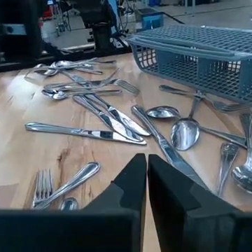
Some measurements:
**Question:** The knife seen at (166,151): nearer than 10 inches to the end effector's fingertips? Reply YES or NO.
**Answer:** YES

